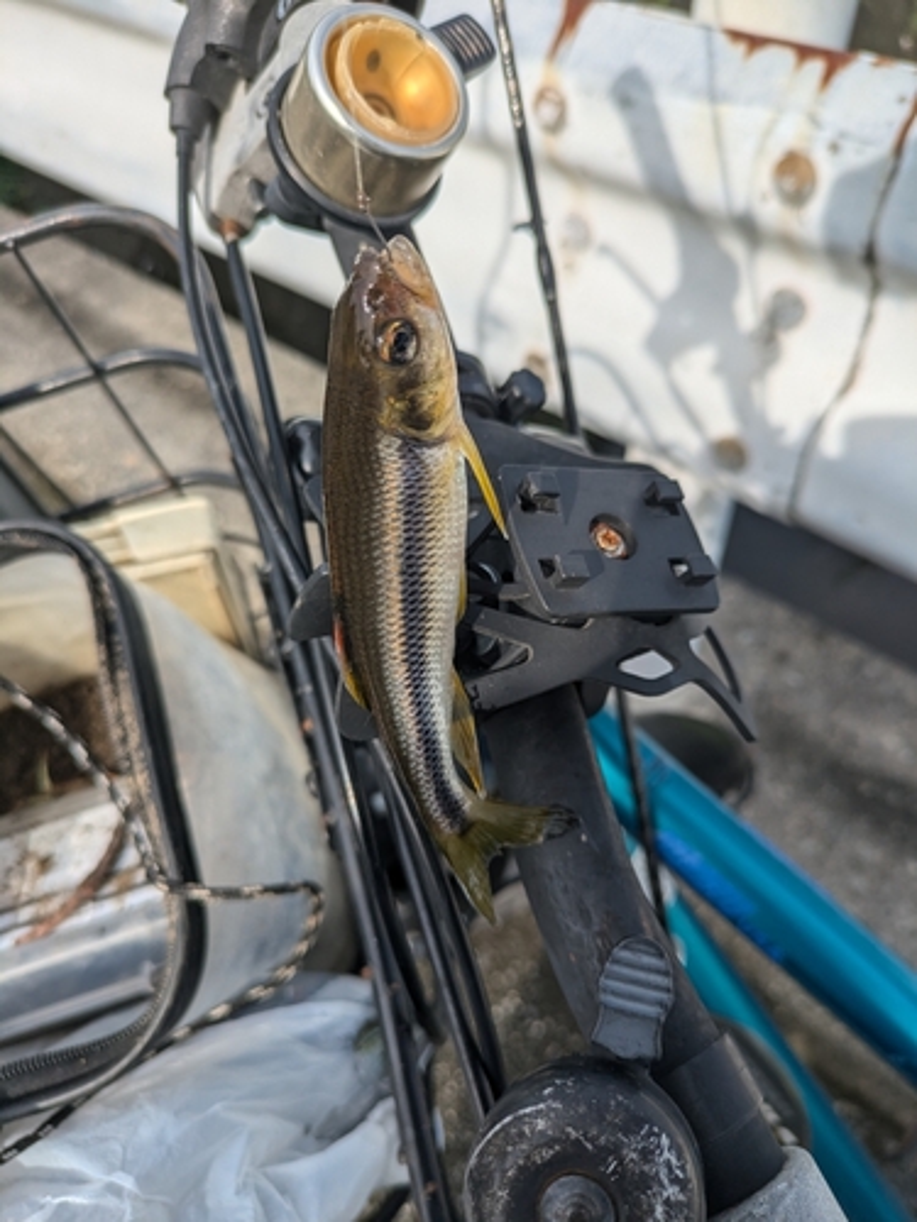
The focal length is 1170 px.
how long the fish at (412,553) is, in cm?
13.3 cm.

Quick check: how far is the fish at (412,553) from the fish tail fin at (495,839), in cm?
5.9 cm.

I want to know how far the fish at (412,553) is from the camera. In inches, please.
8.8 in.

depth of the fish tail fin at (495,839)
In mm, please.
232 mm.

